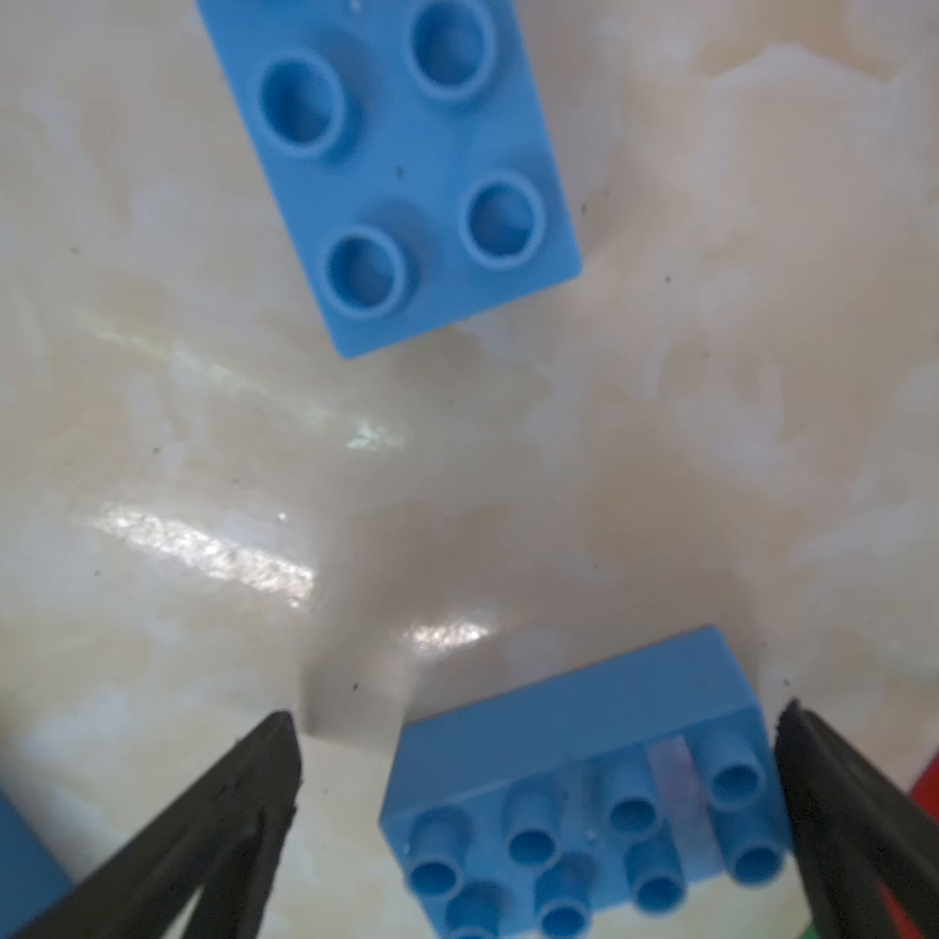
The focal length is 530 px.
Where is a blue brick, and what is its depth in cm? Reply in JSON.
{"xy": [387, 102], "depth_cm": 6.0}
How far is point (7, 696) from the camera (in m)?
0.097
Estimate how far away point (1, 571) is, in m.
0.090
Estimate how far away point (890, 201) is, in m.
0.081
